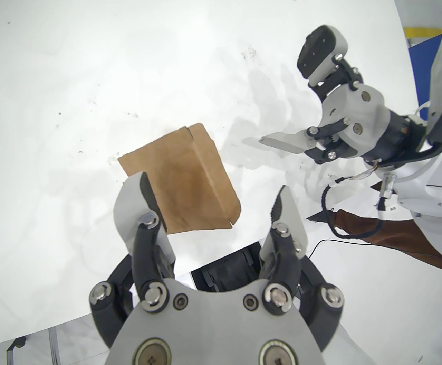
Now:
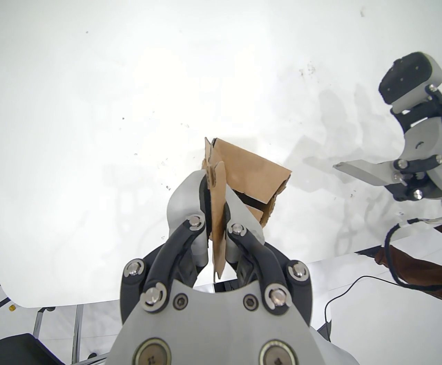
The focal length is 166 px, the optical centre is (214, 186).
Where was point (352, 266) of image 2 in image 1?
[311, 232]
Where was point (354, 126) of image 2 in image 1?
[284, 104]
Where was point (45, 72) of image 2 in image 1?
out of view
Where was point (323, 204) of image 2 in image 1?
[267, 178]
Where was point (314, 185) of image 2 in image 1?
[257, 162]
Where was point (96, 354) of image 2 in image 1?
out of view
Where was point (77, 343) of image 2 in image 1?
out of view
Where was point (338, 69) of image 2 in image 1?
[264, 52]
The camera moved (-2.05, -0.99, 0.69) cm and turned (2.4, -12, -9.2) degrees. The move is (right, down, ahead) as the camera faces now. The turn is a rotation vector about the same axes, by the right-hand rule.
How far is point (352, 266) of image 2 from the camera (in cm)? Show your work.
Match in image 1: (311, 232)
Lens distortion: too large to triangulate
Depth by eye ≈ 95.4 cm
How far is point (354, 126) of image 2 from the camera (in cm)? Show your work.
Match in image 1: (284, 104)
Lens distortion: too large to triangulate
Depth by eye ≈ 23.4 cm
